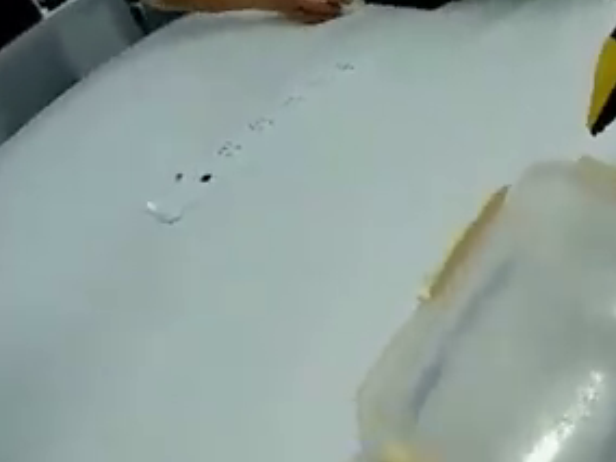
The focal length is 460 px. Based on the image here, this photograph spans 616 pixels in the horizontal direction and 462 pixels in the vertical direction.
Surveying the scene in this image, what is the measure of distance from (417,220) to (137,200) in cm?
26.7

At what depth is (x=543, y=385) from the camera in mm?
201

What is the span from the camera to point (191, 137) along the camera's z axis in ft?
1.546

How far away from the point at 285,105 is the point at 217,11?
0.395m

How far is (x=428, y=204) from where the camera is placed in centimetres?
31.1

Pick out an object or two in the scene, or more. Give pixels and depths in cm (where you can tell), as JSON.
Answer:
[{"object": "clear plastic container", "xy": [556, 332]}, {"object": "white table", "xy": [139, 371], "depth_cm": 28.2}]

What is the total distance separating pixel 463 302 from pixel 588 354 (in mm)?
78

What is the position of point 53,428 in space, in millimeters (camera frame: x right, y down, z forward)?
(-193, 128, 271)

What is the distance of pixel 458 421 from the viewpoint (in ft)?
0.665

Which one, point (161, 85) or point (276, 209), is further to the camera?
point (161, 85)

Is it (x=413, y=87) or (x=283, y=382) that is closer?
(x=283, y=382)

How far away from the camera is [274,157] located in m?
0.400

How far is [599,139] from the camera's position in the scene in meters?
0.317

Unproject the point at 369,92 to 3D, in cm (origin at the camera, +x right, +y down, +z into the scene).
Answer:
(5.6, -13.8, 44.1)

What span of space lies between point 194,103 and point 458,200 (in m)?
0.362

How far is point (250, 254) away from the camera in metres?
0.324

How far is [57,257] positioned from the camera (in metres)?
0.405

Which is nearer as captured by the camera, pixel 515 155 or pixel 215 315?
pixel 215 315
